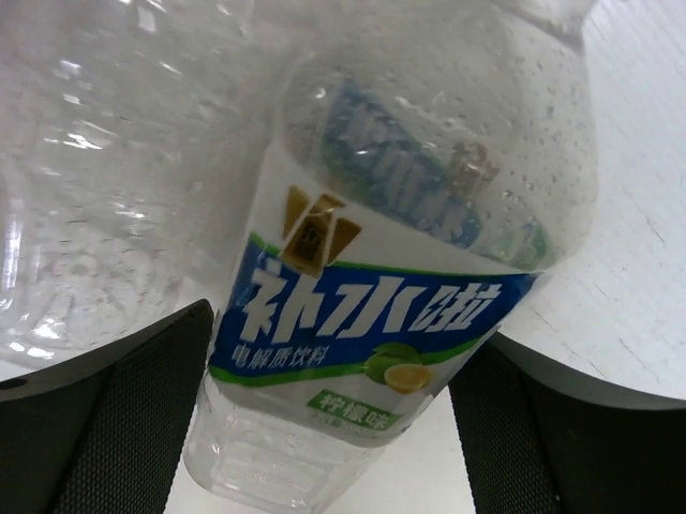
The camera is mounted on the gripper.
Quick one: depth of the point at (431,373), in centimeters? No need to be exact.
10 centimeters.

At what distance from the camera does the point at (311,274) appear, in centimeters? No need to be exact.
9 centimeters.

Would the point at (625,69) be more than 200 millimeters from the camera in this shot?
No.

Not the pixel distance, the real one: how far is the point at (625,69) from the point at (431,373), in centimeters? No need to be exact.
9 centimeters.

